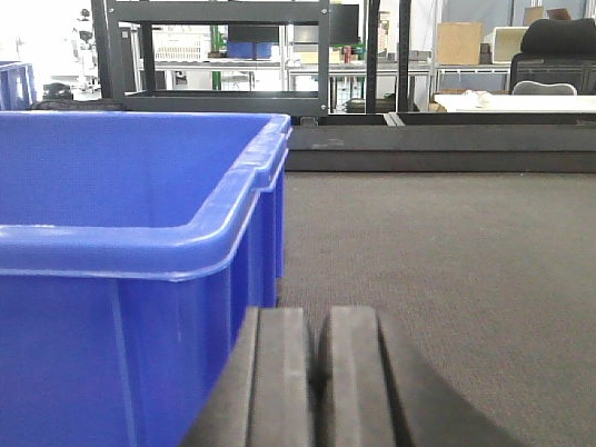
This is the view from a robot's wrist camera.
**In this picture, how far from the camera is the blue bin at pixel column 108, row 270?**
It's roughly 21.3 cm from the lens.

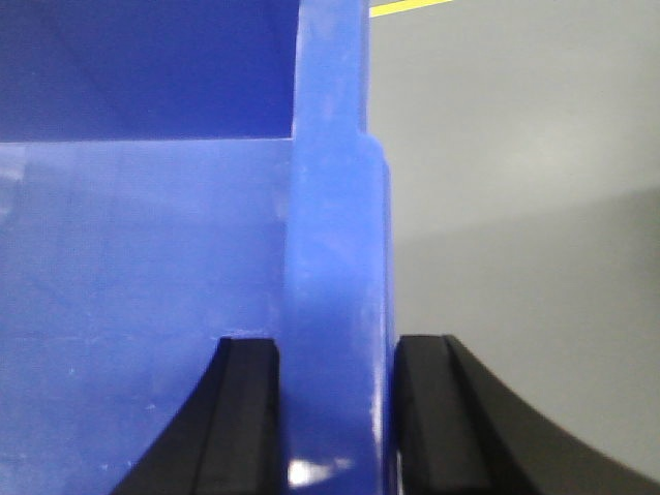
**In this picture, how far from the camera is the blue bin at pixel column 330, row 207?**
It's roughly 11.6 cm from the lens.

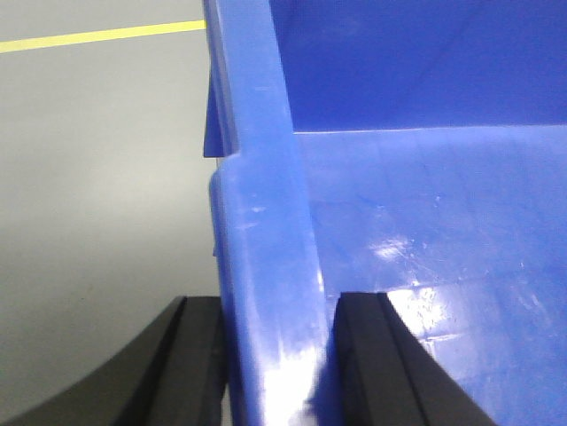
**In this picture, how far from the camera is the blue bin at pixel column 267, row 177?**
It's roughly 10.1 cm from the lens.

